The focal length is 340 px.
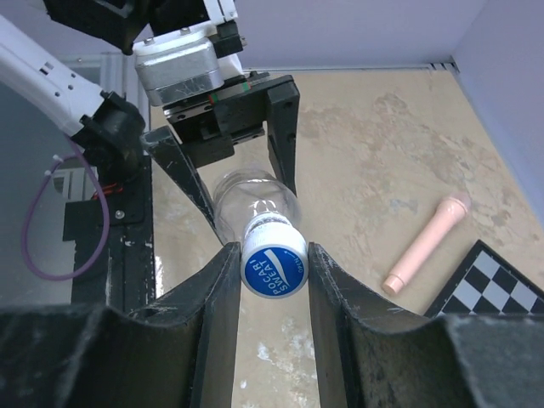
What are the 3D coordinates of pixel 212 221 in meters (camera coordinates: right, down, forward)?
(-0.056, 0.010, 0.284)

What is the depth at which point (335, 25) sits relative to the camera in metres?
0.715

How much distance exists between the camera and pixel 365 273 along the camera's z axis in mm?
538

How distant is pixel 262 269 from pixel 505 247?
62.4cm

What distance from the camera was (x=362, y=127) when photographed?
26.93 inches

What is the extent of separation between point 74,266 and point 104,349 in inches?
20.71

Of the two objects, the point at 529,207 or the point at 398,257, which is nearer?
the point at 398,257

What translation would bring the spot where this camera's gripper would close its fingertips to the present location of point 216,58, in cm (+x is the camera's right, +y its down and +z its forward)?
(-3.2, -9.8, 2.7)

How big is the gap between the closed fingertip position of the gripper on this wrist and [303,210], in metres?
0.429

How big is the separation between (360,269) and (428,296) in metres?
0.116

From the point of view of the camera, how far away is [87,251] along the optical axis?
19.16 inches

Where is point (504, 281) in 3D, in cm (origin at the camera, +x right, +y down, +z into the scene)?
(37.0, 11.9, 54.1)

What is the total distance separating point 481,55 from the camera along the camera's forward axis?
0.764 m

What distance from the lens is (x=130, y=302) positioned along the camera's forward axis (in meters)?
0.466

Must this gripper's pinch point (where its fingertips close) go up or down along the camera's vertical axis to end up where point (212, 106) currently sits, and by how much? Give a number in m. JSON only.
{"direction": "up", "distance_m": 0.089}

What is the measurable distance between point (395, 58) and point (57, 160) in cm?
77.4

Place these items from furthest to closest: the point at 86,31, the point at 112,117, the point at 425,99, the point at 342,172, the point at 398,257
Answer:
the point at 425,99 > the point at 342,172 > the point at 398,257 > the point at 112,117 > the point at 86,31

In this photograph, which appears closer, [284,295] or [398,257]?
[284,295]

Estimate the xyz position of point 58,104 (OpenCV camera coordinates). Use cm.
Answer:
(-26.7, -12.6, 40.0)

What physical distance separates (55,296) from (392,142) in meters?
0.634

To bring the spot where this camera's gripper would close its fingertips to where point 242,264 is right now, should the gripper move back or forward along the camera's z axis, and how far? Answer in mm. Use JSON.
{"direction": "back", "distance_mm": 37}

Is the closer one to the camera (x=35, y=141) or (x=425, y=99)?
(x=35, y=141)

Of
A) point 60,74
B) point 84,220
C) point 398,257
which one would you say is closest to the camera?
point 60,74

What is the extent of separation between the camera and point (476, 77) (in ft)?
2.569

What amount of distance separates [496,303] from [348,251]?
9.64 inches

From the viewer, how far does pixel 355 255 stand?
550mm

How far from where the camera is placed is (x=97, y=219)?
0.510m
